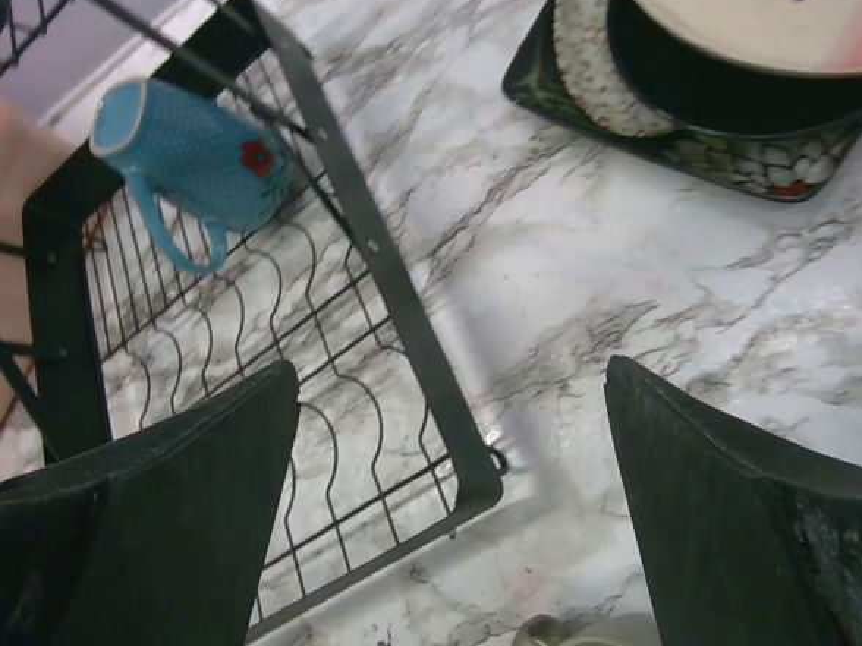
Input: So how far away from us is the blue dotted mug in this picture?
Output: around 35.1 cm
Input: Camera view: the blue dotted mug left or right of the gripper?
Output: left
